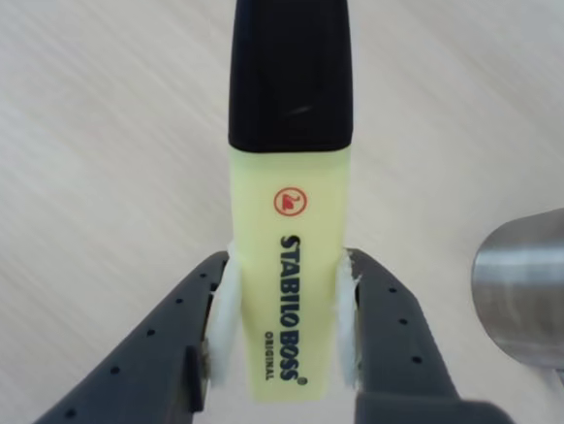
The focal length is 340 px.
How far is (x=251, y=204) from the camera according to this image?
9.9 cm

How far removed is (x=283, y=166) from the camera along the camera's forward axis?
3.73 inches

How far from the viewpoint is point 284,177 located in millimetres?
96

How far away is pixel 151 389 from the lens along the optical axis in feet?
0.201
